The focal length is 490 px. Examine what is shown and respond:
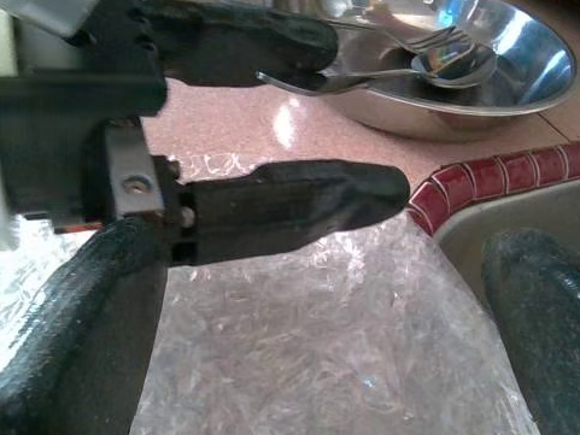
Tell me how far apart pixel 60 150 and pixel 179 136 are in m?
0.12

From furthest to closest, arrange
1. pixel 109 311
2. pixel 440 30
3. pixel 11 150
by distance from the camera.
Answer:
pixel 440 30 → pixel 11 150 → pixel 109 311

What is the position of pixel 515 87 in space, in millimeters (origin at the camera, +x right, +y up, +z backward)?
(125, 73, -268)

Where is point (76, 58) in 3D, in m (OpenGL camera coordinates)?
(-0.046, 0.034, -0.107)

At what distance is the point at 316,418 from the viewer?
11.4 cm

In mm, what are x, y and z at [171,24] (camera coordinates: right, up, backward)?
(-36, 59, -150)

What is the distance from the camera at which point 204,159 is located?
0.692ft

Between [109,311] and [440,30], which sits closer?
[109,311]

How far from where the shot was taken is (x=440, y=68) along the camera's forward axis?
0.28m

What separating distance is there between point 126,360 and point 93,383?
1.0cm

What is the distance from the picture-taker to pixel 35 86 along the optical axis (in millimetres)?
101

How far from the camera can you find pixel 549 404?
7.3cm

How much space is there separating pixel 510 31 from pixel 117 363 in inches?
11.43

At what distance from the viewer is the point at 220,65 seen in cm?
16.3

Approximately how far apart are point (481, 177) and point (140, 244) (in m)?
0.19

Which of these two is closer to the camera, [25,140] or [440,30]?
[25,140]

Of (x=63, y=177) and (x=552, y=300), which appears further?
(x=63, y=177)

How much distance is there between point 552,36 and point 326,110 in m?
0.14

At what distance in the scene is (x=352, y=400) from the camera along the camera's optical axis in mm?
118

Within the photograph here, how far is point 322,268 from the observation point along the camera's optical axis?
0.495 feet

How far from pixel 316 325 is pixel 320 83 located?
3.42 inches

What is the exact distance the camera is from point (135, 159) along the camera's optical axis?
4.40 inches

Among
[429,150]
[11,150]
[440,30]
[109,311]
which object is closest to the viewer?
[109,311]
